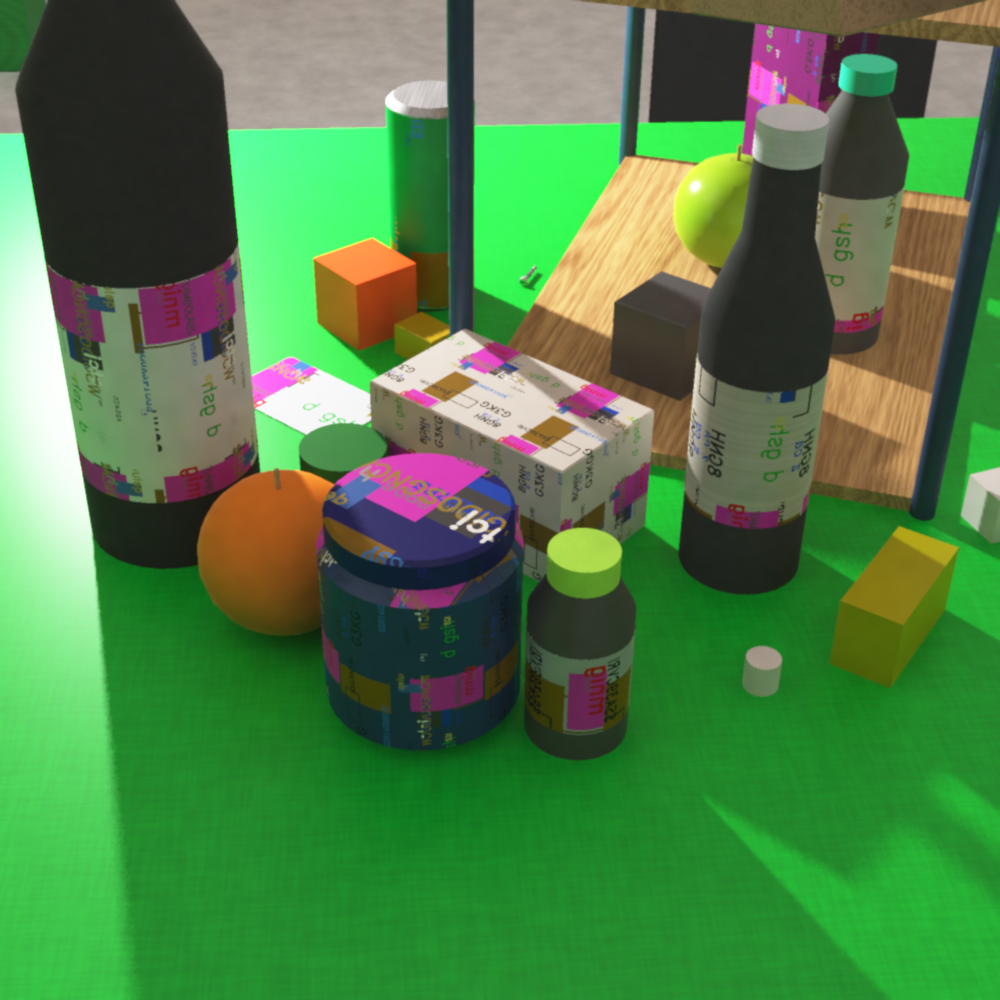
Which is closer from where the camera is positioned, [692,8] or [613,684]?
[692,8]

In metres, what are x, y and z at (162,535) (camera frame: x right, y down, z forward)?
(-0.164, 0.017, 0.765)

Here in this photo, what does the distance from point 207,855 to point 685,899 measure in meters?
0.190

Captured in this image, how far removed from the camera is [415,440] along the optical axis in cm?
78.5

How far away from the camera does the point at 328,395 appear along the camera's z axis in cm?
91.0

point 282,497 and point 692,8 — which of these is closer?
point 692,8

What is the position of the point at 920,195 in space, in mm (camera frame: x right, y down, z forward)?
(301, -218, 1127)

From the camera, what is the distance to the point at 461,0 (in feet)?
2.416

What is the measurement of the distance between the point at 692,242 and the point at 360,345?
0.226 m

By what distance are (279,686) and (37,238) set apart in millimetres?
500

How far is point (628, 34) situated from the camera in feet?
3.696

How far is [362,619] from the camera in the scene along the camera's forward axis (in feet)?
2.078

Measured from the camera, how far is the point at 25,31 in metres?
3.371

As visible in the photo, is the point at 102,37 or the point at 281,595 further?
the point at 281,595

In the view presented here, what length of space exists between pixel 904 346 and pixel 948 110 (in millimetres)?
2554

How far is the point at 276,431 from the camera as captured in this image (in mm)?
880

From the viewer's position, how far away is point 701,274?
1.023 meters
